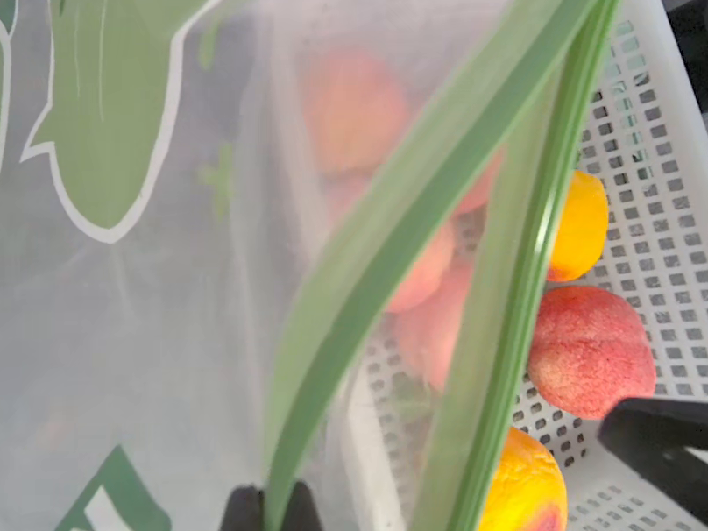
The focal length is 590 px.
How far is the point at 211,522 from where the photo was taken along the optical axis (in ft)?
0.786

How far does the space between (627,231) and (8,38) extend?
1.240 feet

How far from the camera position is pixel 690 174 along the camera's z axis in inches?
14.86

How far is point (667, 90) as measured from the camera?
372 millimetres

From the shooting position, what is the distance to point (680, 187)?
38.3 cm

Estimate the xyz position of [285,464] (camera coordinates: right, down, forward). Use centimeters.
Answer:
(-1.0, 2.5, 8.4)

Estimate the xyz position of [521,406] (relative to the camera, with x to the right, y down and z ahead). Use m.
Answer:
(0.103, 0.082, 0.420)

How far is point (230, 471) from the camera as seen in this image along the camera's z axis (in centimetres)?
24.5

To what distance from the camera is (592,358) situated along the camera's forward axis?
0.373m

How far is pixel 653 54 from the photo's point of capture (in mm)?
371

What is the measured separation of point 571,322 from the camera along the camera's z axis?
0.380m

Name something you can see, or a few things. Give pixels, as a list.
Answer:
- green speech bubble (133, 48)
